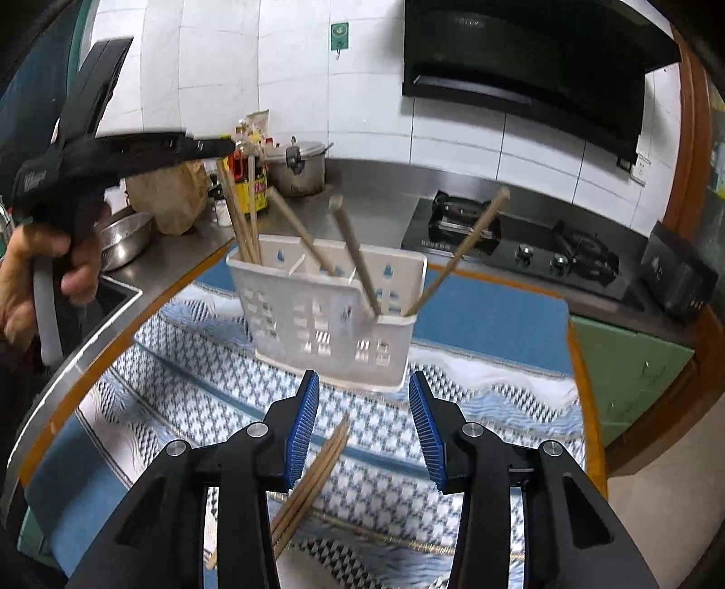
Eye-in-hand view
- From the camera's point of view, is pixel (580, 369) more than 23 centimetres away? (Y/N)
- Y
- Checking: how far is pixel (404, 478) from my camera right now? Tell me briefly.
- Pixel (404, 478) is at a depth of 23.1 centimetres.
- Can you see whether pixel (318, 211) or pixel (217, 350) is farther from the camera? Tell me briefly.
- Of pixel (318, 211) and pixel (217, 350), the camera is farther from pixel (318, 211).
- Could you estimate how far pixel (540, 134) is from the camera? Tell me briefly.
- Pixel (540, 134) has a depth from the camera of 68.9 centimetres.
